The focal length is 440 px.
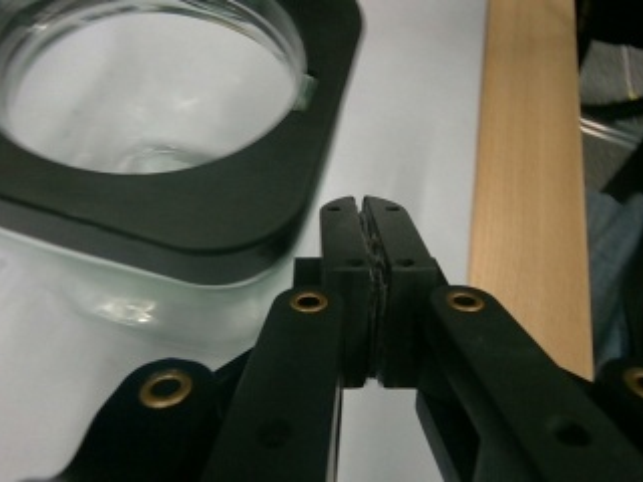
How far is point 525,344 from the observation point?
6.0 centimetres

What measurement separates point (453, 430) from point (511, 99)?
7.98 inches

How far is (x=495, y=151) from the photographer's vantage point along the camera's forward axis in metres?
0.204

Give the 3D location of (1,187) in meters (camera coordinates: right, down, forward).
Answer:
(-0.050, -0.008, 0.068)

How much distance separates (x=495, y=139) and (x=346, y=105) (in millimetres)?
74

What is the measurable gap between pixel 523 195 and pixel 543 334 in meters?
0.064

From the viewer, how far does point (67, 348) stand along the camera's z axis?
5.32 inches

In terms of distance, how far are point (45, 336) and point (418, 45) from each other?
213 millimetres

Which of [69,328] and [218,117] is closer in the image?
[69,328]

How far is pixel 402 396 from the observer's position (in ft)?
0.478

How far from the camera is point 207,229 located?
6.9cm

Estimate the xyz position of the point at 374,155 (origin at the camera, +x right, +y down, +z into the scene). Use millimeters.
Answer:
(23, -37, 191)

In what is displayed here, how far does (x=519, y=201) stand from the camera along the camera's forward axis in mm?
193

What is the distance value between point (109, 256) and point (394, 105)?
0.539 ft

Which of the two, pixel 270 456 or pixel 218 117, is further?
pixel 218 117

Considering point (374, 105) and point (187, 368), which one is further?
point (374, 105)

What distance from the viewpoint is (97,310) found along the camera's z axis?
14.1 centimetres

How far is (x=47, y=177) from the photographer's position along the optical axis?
0.229 ft

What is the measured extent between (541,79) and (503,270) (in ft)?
0.408

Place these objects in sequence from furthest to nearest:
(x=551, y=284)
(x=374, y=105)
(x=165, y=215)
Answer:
(x=374, y=105)
(x=551, y=284)
(x=165, y=215)

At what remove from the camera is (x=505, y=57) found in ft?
0.781

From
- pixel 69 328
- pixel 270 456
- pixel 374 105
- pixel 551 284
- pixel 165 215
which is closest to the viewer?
pixel 270 456

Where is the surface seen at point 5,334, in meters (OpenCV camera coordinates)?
(-0.097, 0.029, 0.134)
